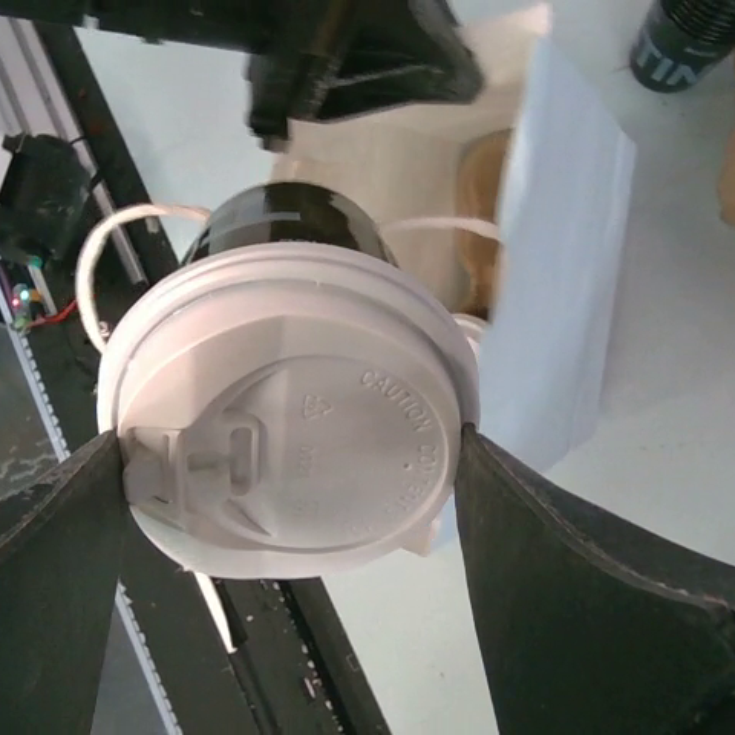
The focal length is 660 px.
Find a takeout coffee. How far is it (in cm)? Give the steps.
Pixel: (322, 385)
Opposite edges: (154, 542), (415, 281)
Size in pixels = √((415 - 154)² + (542 - 281)²) = 369 px
True size ≈ 8.3 cm
Distance from the camera = focal length · true size / size in pixels = 660 · 8.3 / 369 = 14.8 cm
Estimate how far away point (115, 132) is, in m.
0.618
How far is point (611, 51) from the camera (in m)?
0.592
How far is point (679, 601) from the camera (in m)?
0.061
